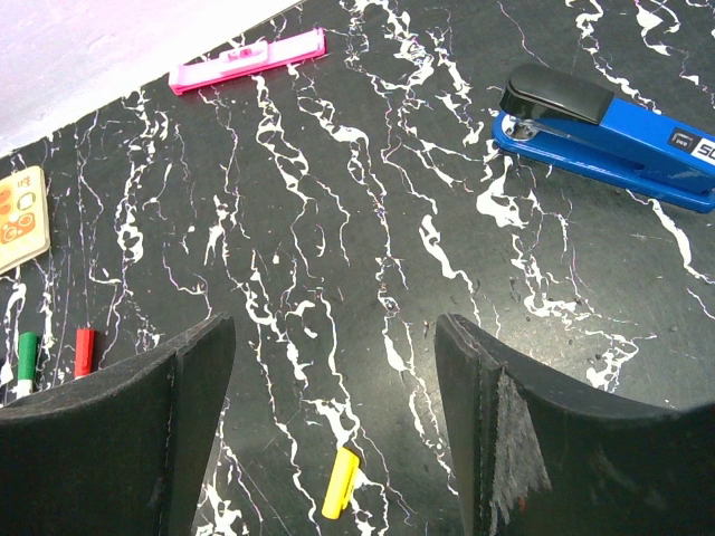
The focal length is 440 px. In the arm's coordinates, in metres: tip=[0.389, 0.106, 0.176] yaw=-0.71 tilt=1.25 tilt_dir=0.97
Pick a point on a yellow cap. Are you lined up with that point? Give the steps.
Yellow cap: at (339, 494)
Where the gripper would land if it went straight down: (414, 376)
Gap right in the image ≈ -0.050 m
Gap up in the image ≈ -0.072 m
Image right, in the arm's axes = (cos(yaw), sin(yaw)) = (cos(-0.71), sin(-0.71)) = (0.758, -0.652)
Image up, in the arm's axes = (-sin(yaw), cos(yaw)) = (0.652, 0.758)
Move = gap right × image right + gap up × image up = -0.050 × (0.758, -0.652) + (-0.072) × (0.652, 0.758) = (-0.085, -0.022) m
New position = tip + move = (0.389, 0.106) + (-0.085, -0.022) = (0.304, 0.084) m
Length of the move = √((-0.085)² + (-0.022)²) = 0.088 m
Lined up (within 0.02 m)? 0.088 ≥ 0.02, so no
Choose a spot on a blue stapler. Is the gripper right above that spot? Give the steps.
Blue stapler: at (560, 120)
Where the gripper would land if it went straight down: (414, 376)
Gap right in the image ≈ 0.108 m
Gap up in the image ≈ 0.148 m
Image right, in the arm's axes = (cos(yaw), sin(yaw)) = (cos(-0.71), sin(-0.71)) = (0.758, -0.652)
Image up, in the arm's axes = (-sin(yaw), cos(yaw)) = (0.652, 0.758)
Move = gap right × image right + gap up × image up = 0.108 × (0.758, -0.652) + 0.148 × (0.652, 0.758) = (0.178, 0.042) m
New position = tip + move = (0.389, 0.106) + (0.178, 0.042) = (0.567, 0.148) m
Length of the move = √(0.178² + 0.042²) = 0.183 m
Lined up (within 0.02 m)? 0.183 ≥ 0.02, so no
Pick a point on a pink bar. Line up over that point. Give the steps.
Pink bar: at (259, 56)
Where the gripper would land if it went straight down: (414, 376)
Gap right in the image ≈ -0.128 m
Gap up in the image ≈ 0.298 m
Image right, in the arm's axes = (cos(yaw), sin(yaw)) = (cos(-0.71), sin(-0.71)) = (0.758, -0.652)
Image up, in the arm's axes = (-sin(yaw), cos(yaw)) = (0.652, 0.758)
Move = gap right × image right + gap up × image up = -0.128 × (0.758, -0.652) + 0.298 × (0.652, 0.758) = (0.097, 0.309) m
New position = tip + move = (0.389, 0.106) + (0.097, 0.309) = (0.486, 0.415) m
Length of the move = √(0.097² + 0.309²) = 0.324 m
Lined up before the move (within 0.02 m)? 0.324 ≥ 0.02, so no
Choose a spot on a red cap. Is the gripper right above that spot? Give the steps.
Red cap: at (85, 335)
Where the gripper would land if it went straight down: (414, 376)
Gap right in the image ≈ -0.271 m
Gap up in the image ≈ 0.042 m
Image right, in the arm's axes = (cos(yaw), sin(yaw)) = (cos(-0.71), sin(-0.71)) = (0.758, -0.652)
Image up, in the arm's axes = (-sin(yaw), cos(yaw)) = (0.652, 0.758)
Move = gap right × image right + gap up × image up = -0.271 × (0.758, -0.652) + 0.042 × (0.652, 0.758) = (-0.178, 0.209) m
New position = tip + move = (0.389, 0.106) + (-0.178, 0.209) = (0.211, 0.315) m
Length of the move = √((-0.178)² + 0.209²) = 0.275 m
Lined up (within 0.02 m)? 0.275 ≥ 0.02, so no
